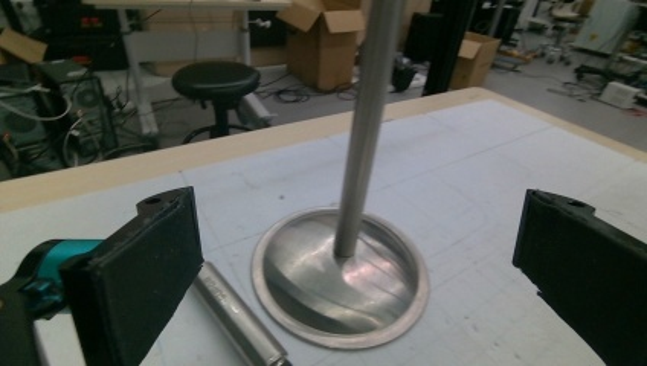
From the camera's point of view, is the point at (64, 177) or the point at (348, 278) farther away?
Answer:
The point at (64, 177).
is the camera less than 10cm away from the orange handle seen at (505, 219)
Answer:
Not in this picture.
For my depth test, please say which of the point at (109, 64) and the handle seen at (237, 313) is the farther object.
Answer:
The point at (109, 64).
